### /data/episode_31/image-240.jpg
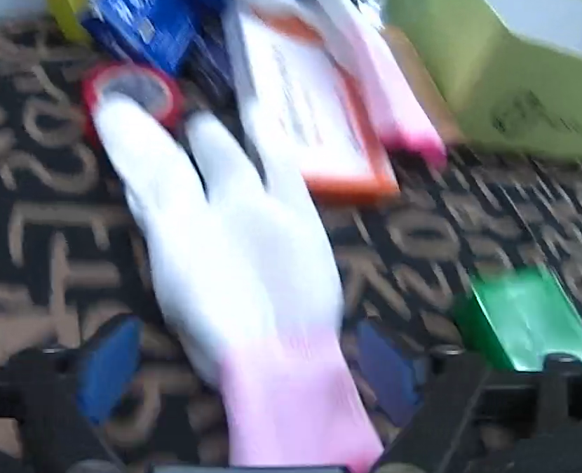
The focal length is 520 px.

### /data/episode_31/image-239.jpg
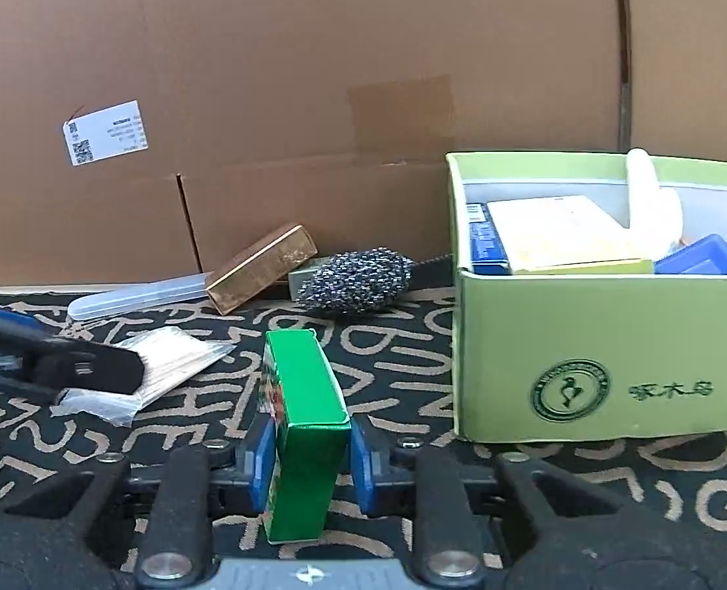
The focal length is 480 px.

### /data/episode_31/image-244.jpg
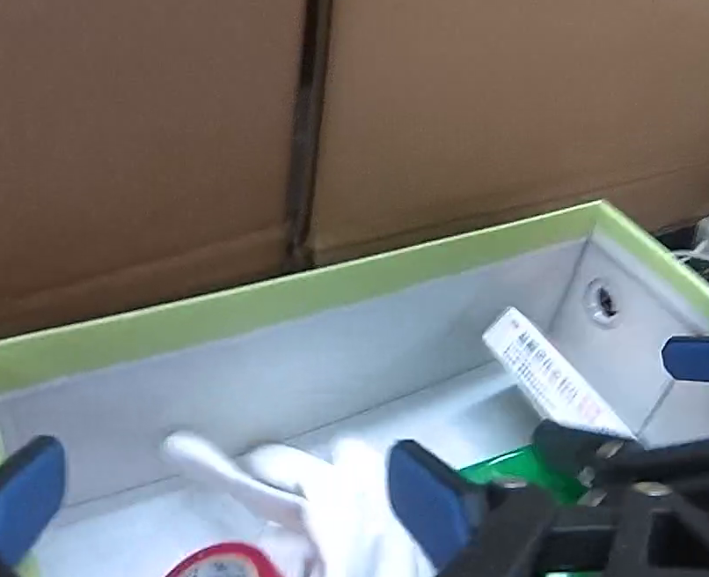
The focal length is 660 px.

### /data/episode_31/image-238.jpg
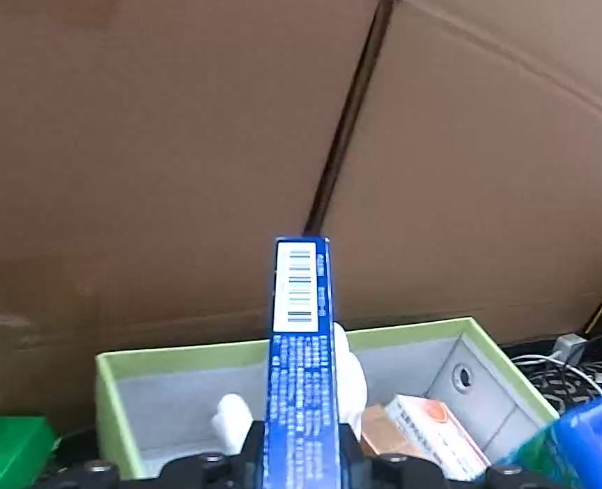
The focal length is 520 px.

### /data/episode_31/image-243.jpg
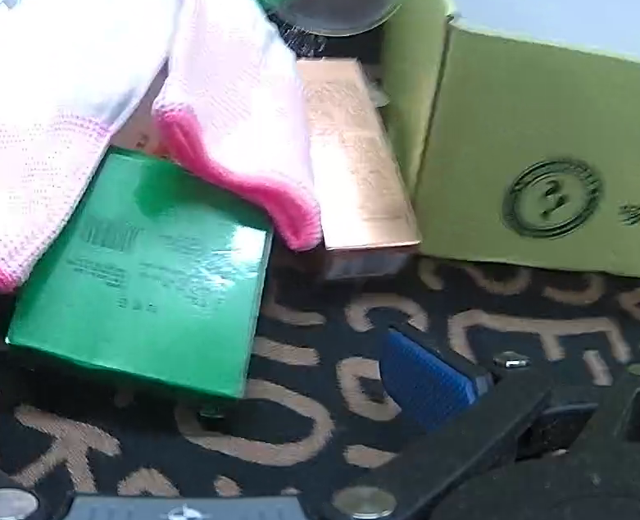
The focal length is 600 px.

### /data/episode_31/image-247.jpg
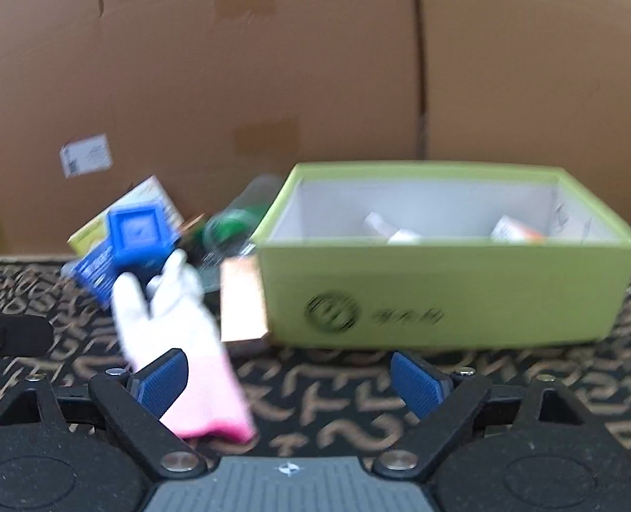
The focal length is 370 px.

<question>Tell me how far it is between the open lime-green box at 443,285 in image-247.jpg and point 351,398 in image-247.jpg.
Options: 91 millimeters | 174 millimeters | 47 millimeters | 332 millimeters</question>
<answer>91 millimeters</answer>
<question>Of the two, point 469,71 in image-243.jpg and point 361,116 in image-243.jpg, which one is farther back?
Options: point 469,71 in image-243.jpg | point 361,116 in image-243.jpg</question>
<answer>point 361,116 in image-243.jpg</answer>
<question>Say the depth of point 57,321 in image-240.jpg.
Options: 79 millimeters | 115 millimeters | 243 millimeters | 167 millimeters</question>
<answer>167 millimeters</answer>
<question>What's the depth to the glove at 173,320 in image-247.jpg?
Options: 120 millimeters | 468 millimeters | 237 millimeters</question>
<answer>237 millimeters</answer>
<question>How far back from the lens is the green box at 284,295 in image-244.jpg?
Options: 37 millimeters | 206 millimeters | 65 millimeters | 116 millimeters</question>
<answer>206 millimeters</answer>
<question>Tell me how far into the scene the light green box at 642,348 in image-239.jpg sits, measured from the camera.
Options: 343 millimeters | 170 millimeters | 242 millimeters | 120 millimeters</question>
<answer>170 millimeters</answer>
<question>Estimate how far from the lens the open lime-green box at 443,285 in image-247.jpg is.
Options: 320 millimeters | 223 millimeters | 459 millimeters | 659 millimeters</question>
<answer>223 millimeters</answer>
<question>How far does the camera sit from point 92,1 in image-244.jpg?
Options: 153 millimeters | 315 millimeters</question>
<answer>153 millimeters</answer>
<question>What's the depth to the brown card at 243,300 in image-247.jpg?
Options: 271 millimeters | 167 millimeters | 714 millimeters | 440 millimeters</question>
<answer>271 millimeters</answer>
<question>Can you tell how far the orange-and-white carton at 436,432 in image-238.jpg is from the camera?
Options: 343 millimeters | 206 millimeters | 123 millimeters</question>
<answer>343 millimeters</answer>
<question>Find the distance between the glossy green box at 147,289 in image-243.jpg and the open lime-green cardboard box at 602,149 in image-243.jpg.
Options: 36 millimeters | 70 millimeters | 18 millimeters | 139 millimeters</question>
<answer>139 millimeters</answer>
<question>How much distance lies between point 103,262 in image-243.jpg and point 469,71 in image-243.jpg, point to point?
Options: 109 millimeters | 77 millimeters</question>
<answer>109 millimeters</answer>
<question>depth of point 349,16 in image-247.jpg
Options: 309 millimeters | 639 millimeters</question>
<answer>309 millimeters</answer>
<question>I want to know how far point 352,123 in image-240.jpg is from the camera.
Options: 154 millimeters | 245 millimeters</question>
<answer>245 millimeters</answer>
